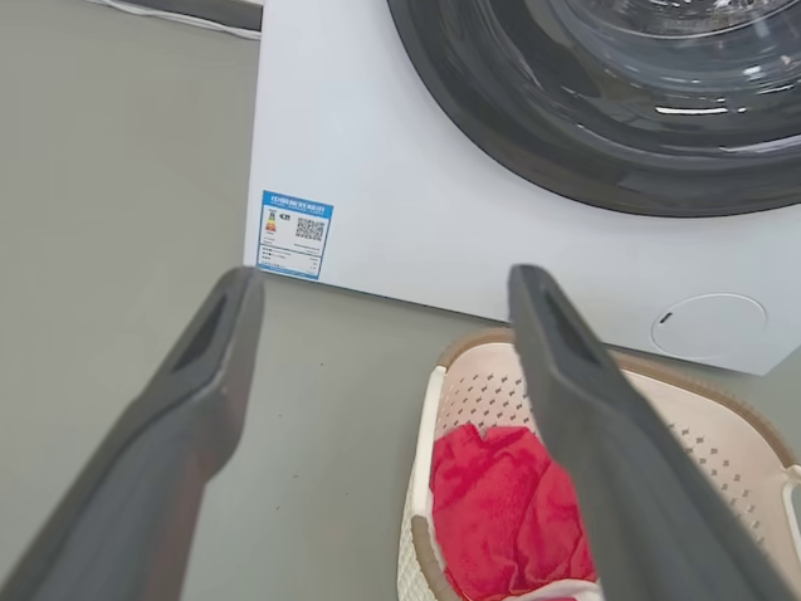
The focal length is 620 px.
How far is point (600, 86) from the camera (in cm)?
48.9
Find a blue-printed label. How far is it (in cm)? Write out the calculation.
Position in the image: (293, 220)
Opposite edges: (259, 229), (326, 242)
Size in pixels = √((326 − 259)² + (242 − 229)²) = 68 px
Real size ≈ 7.3 cm
Distance from the camera = focal length × real size / size in pixels = 620 × 7.3 / 68 = 66.6 cm
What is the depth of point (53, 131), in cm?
84.7
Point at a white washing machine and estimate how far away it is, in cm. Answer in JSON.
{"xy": [684, 3], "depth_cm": 48.4}
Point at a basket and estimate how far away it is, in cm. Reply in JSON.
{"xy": [724, 434], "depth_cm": 53.5}
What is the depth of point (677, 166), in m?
0.51
